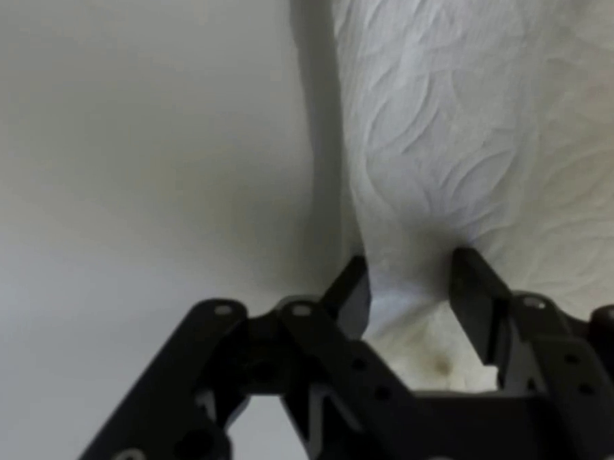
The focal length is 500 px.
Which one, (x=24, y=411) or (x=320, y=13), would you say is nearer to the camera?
(x=320, y=13)

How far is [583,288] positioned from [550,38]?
7.9 cm

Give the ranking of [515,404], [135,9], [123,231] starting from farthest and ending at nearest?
[123,231]
[135,9]
[515,404]

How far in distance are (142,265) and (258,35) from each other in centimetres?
7.3

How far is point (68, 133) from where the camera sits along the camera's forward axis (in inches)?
5.18

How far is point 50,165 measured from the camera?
5.28 inches

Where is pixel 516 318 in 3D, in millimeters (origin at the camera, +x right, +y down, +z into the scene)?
(53, 22, 125)

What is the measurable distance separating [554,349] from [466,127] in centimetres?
6.6

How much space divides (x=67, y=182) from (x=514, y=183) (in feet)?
0.414

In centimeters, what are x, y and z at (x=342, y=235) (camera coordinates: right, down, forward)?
(1.1, 0.2, 15.6)

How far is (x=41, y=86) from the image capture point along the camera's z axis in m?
0.126

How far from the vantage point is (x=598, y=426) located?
76mm

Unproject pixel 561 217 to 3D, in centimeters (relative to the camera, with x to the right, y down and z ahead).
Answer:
(7.8, -0.4, 15.1)

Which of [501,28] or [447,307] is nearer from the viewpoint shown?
[501,28]

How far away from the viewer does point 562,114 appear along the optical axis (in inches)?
5.54

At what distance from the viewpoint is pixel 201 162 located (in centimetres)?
14.0

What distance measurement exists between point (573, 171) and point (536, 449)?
9.3 cm

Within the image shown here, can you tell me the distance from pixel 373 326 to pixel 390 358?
17mm

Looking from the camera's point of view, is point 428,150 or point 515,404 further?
point 428,150

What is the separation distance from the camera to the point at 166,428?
0.086 metres

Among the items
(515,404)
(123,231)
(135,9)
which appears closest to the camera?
(515,404)

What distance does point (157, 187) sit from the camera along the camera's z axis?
0.141 metres

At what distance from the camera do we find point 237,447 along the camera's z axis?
182 millimetres
